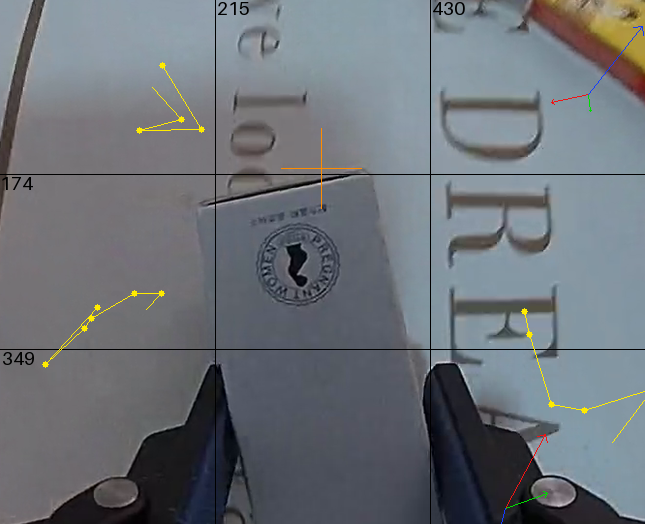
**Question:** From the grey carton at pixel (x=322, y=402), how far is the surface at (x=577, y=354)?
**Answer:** 0.07 m

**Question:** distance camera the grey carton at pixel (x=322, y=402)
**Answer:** 0.10 m

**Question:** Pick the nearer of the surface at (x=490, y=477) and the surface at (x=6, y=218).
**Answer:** the surface at (x=490, y=477)

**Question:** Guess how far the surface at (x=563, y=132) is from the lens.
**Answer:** 0.14 m

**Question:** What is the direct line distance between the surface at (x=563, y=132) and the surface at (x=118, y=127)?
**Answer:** 0.11 m

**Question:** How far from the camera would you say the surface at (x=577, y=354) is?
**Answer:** 0.13 m

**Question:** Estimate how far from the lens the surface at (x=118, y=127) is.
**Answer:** 0.14 m

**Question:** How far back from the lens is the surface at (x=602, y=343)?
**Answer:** 0.13 m

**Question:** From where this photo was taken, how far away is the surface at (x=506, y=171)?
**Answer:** 0.14 m

